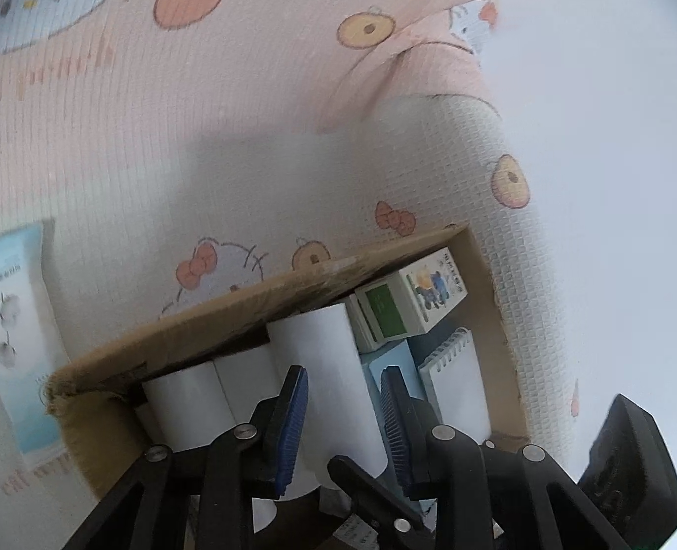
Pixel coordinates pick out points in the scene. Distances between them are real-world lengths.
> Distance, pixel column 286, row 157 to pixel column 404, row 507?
roughly 0.378 m
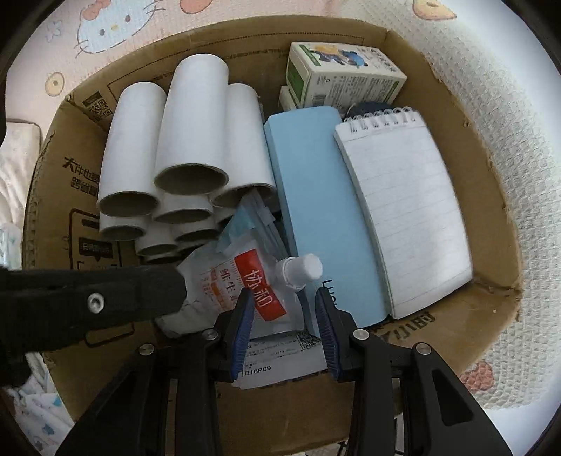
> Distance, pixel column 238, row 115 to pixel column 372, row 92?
roughly 0.102 m
